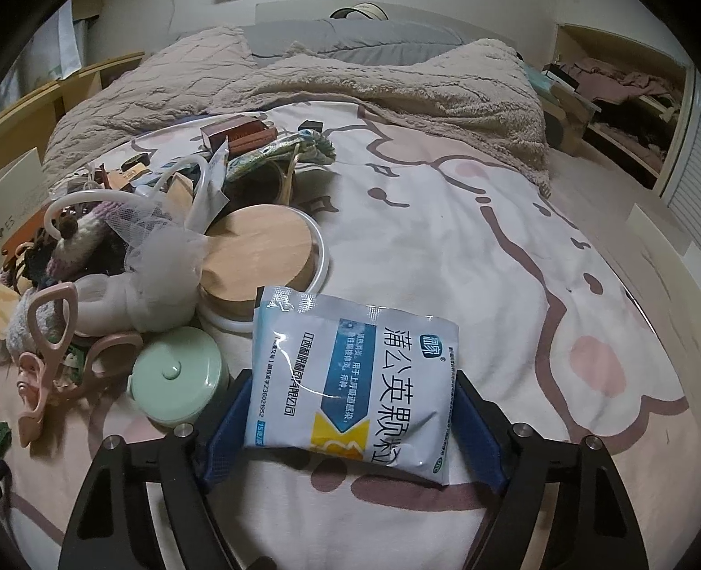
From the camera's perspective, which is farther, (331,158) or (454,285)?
(331,158)

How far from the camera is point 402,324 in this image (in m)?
0.108

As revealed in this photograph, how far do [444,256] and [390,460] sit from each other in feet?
0.405

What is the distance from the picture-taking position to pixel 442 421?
0.087m

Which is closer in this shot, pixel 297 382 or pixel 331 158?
pixel 297 382

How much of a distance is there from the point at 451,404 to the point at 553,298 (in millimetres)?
108

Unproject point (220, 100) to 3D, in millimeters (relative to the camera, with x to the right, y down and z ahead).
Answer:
(-264, -381, 431)

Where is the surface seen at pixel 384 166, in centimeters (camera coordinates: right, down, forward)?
(3.3, -11.8, 25.6)

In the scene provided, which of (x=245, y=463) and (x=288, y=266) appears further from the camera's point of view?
(x=288, y=266)

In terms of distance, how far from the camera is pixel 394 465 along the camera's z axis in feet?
0.257

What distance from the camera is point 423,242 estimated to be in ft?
0.568

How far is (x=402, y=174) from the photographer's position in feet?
0.801

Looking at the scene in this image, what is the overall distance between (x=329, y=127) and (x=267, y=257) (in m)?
0.285

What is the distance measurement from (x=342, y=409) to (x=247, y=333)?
0.062 m

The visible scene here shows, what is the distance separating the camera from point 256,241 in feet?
0.461

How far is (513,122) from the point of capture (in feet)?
1.005

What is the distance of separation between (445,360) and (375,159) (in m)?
0.234

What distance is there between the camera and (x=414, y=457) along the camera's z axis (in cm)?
8.0

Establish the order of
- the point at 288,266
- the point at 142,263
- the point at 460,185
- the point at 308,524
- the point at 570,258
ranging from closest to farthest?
the point at 308,524
the point at 142,263
the point at 288,266
the point at 570,258
the point at 460,185

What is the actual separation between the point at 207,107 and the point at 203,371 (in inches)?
22.91

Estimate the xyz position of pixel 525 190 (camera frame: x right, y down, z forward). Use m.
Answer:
(0.196, -0.110, 0.255)

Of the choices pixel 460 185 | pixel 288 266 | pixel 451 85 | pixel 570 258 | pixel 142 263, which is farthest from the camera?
pixel 451 85

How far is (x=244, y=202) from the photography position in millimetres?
165
